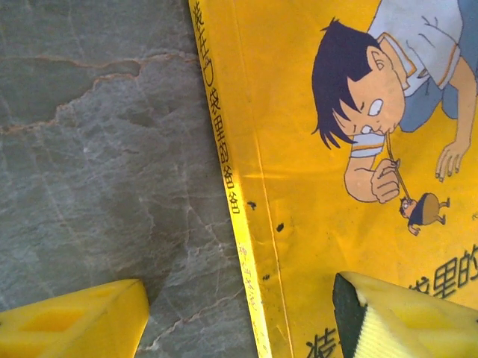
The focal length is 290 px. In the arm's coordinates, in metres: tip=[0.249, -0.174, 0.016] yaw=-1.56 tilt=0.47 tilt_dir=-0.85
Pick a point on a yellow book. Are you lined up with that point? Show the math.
Yellow book: pixel (342, 101)
Where the gripper would land: (237, 286)
Error right in the image ≈ 0.033 m
Error up in the image ≈ 0.058 m
Image right, in the arm's axes = (cos(yaw), sin(yaw)) = (cos(-1.56), sin(-1.56)) = (0.011, -1.000)
Image up, in the arm's axes = (-sin(yaw), cos(yaw)) = (1.000, 0.011)
Move = error right × image right + error up × image up = 0.033 × (0.011, -1.000) + 0.058 × (1.000, 0.011) = (0.058, -0.032) m
New position = tip + move = (0.249, -0.174) + (0.058, -0.032) = (0.307, -0.206) m
Distance to move = √(0.058² + (-0.032)²) = 0.066 m
Lined up (within 0.02 m)? 0.066 ≥ 0.02, so no
